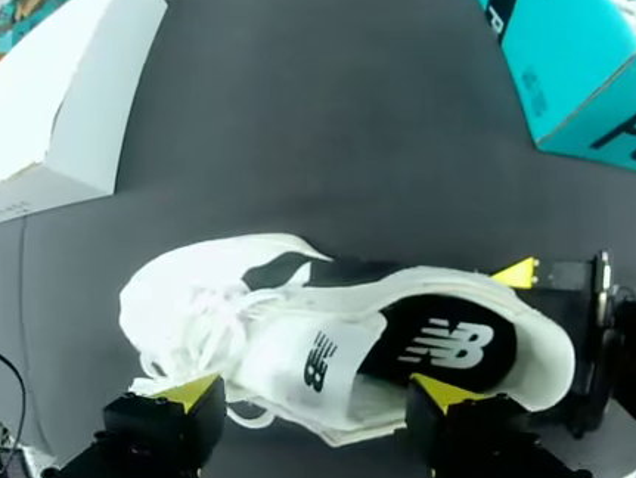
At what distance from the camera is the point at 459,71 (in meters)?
0.245

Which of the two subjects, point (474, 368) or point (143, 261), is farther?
point (143, 261)

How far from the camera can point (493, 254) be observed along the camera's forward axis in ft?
0.723

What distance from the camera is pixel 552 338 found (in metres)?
0.115

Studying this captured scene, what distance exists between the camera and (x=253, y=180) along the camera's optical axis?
0.252 metres

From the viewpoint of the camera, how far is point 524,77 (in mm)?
214

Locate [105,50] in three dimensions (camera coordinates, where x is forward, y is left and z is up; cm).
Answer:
(22.2, 21.8, 20.0)

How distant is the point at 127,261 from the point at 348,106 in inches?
9.75

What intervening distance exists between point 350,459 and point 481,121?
0.312m

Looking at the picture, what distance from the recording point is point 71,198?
10.40 inches

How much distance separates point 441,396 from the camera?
0.082m

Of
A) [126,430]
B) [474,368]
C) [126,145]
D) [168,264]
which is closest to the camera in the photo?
[126,430]

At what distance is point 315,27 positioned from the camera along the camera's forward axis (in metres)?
0.270

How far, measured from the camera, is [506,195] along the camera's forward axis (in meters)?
0.225

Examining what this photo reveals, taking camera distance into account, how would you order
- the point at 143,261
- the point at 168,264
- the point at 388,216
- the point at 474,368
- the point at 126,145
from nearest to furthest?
the point at 474,368
the point at 168,264
the point at 388,216
the point at 143,261
the point at 126,145

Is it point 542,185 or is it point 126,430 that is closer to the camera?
point 126,430

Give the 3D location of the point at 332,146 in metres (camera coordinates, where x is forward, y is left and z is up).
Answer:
(0.248, -0.012, 0.076)

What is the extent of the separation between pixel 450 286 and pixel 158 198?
25.3 cm

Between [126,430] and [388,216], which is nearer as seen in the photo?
[126,430]

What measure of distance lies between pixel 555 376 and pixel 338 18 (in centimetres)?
35.2

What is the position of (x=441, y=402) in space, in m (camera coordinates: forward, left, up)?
(0.078, -0.037, -0.048)

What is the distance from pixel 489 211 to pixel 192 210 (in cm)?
24.9

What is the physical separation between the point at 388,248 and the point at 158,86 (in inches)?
11.65
